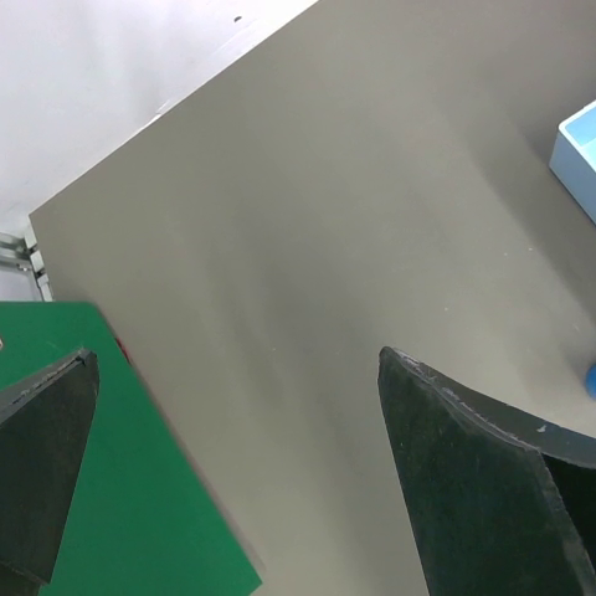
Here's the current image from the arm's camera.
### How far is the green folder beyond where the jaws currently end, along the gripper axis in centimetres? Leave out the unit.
0.7

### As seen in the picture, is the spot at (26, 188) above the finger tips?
yes

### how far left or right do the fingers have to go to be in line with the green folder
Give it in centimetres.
5.9 to the left

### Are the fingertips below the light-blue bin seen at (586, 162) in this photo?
yes

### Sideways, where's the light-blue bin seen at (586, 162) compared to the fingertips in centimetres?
19.7 to the right

